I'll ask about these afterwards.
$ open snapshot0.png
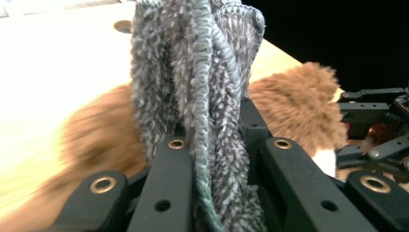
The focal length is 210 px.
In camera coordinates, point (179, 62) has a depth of 3 inches.
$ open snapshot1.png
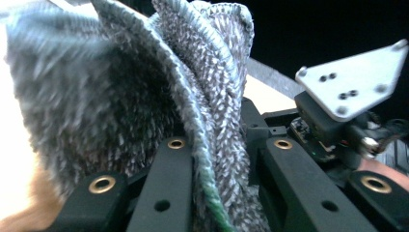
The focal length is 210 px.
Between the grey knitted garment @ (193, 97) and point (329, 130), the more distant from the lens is point (329, 130).
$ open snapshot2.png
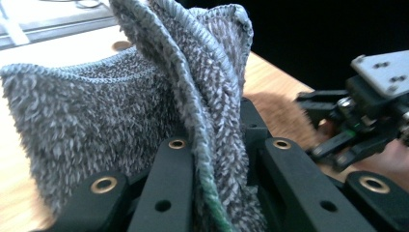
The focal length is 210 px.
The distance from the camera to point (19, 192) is 9 inches.
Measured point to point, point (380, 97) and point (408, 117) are 1 inch apart.
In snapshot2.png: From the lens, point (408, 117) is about 7 inches away.
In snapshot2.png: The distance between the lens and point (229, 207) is 3 inches.
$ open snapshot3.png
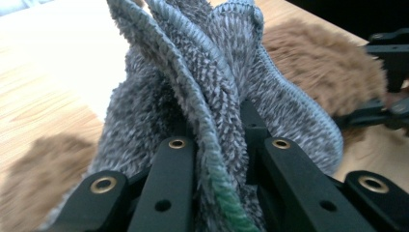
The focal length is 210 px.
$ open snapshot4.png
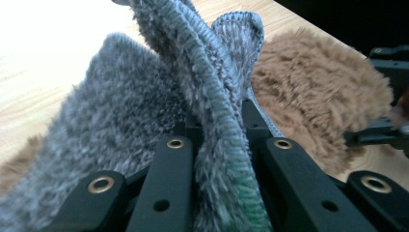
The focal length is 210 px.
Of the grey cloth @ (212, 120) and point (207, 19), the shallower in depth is the grey cloth @ (212, 120).
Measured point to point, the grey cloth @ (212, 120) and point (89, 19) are 13 inches apart.
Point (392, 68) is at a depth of 7 inches.
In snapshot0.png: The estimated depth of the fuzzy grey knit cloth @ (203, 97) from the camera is 3 inches.
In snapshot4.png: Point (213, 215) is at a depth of 3 inches.
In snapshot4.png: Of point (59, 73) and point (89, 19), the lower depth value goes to point (59, 73).
